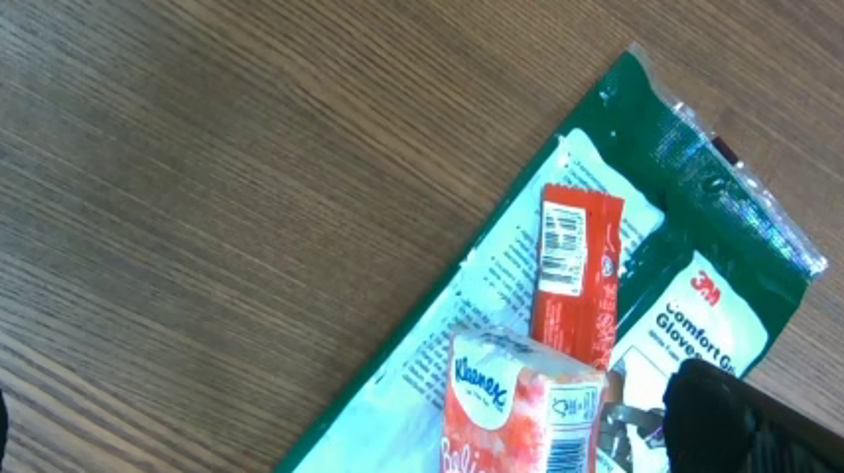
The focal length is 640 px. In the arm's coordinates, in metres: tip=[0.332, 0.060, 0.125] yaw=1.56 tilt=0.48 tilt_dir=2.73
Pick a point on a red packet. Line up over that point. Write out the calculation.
Red packet: at (580, 243)
Going straight down, the gripper lands at: (260, 261)
Gap right in the image ≈ 0.113 m
Gap up in the image ≈ 0.007 m
Image right, in the arm's axes = (cos(yaw), sin(yaw)) = (cos(1.56), sin(1.56)) = (0.011, 1.000)
Image up, in the arm's axes = (-sin(yaw), cos(yaw)) = (-1.000, 0.011)
Move = gap right · image right + gap up · image up = 0.113 · (0.011, 1.000) + 0.007 · (-1.000, 0.011) = (-0.006, 0.113) m
Goal = tip + move = (0.332, 0.060) + (-0.006, 0.113) = (0.326, 0.173) m
Distance to move = √((-0.006)² + 0.113²) = 0.113 m
Lined up already (within 0.02 m)? 0.113 ≥ 0.02, so no
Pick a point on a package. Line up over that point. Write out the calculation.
Package: at (523, 391)
Going straight down, the gripper lands at: (260, 261)
Gap right in the image ≈ 0.073 m
Gap up in the image ≈ -0.032 m
Image right, in the arm's axes = (cos(yaw), sin(yaw)) = (cos(1.56), sin(1.56)) = (0.011, 1.000)
Image up, in the arm's axes = (-sin(yaw), cos(yaw)) = (-1.000, 0.011)
Move = gap right · image right + gap up · image up = 0.073 · (0.011, 1.000) + (-0.032) · (-1.000, 0.011) = (0.033, 0.073) m
Goal = tip + move = (0.332, 0.060) + (0.033, 0.073) = (0.365, 0.133) m
Distance to move = √(0.033² + 0.073²) = 0.080 m
Lined up already (within 0.02 m)? 0.080 ≥ 0.02, so no
